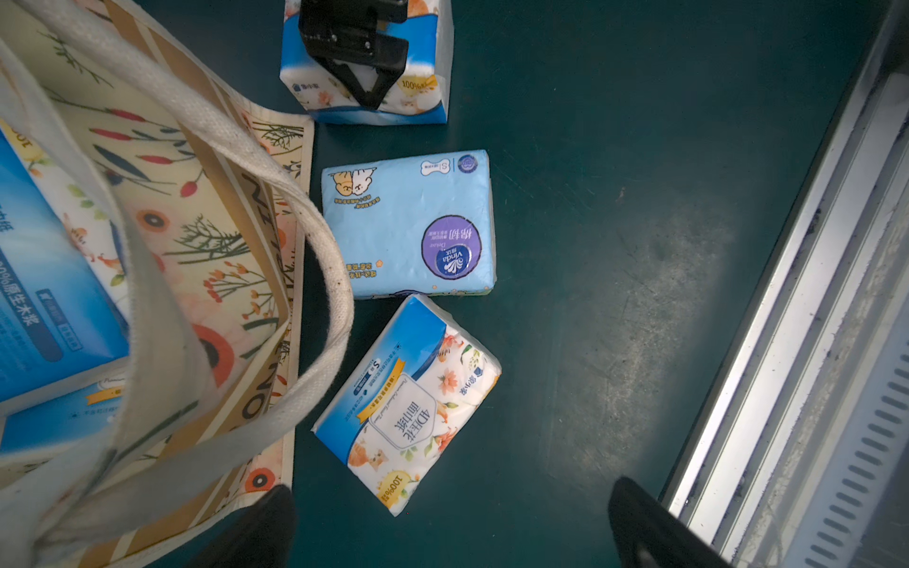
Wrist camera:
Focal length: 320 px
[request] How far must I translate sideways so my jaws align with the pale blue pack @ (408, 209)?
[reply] I'd say 0.032 m left.
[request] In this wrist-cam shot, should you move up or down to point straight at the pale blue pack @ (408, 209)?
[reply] Go up.
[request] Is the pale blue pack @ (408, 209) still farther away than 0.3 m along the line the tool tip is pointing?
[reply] No
